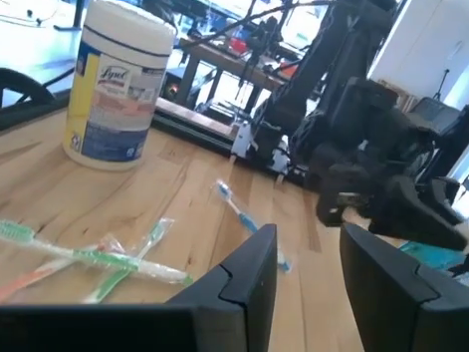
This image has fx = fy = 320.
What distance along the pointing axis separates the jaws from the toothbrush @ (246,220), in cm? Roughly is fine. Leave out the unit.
34

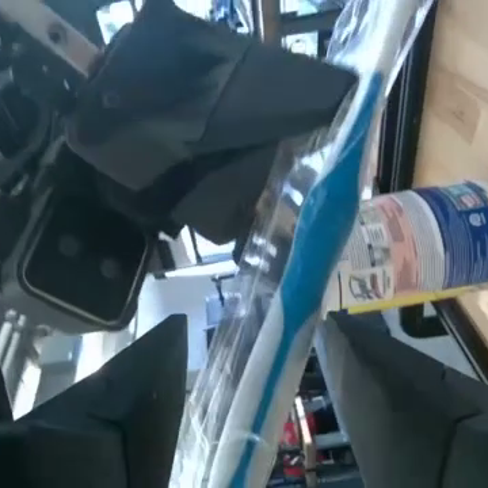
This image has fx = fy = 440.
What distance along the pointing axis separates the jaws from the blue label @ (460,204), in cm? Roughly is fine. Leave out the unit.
28

